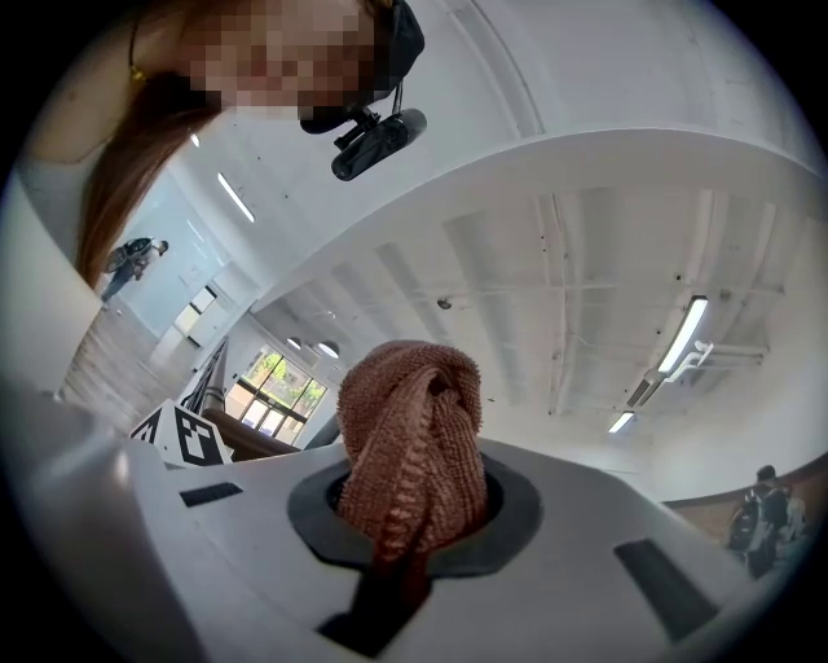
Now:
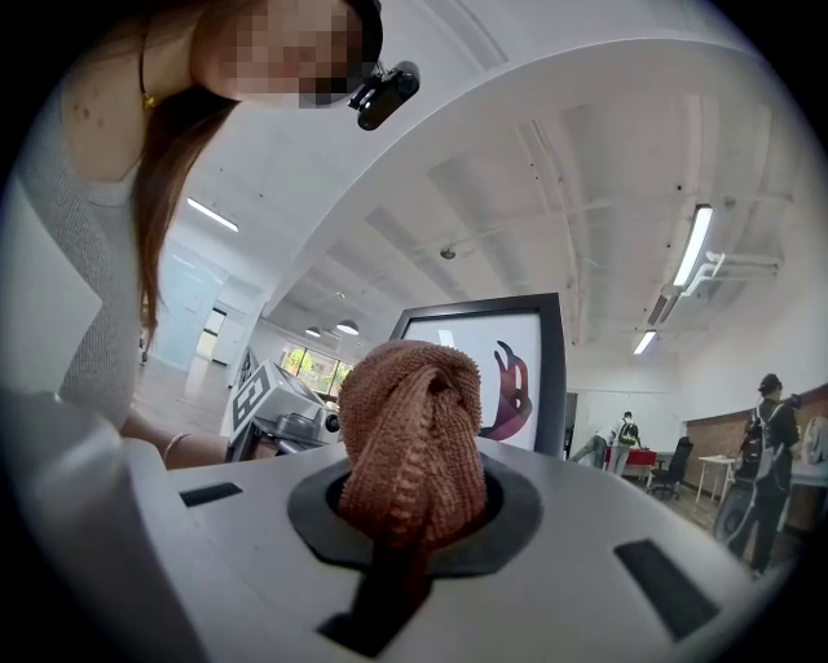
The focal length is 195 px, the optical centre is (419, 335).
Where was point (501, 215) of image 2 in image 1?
[503, 279]
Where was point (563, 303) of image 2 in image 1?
[546, 373]
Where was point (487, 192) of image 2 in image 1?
[494, 254]
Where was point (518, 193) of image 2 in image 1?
[523, 261]
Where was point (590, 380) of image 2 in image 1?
[560, 452]
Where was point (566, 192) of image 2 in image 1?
[568, 269]
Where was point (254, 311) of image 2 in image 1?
[244, 303]
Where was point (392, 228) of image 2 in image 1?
[398, 266]
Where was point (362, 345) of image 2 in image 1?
[340, 368]
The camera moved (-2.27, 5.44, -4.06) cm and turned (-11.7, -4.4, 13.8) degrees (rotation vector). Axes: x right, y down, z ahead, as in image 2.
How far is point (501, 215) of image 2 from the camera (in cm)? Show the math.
In image 1: (503, 279)
Lens distortion: too large to triangulate
Depth: about 242.5 cm
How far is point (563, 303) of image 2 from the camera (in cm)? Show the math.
In image 1: (546, 373)
Lens distortion: too large to triangulate
Depth: about 376.1 cm
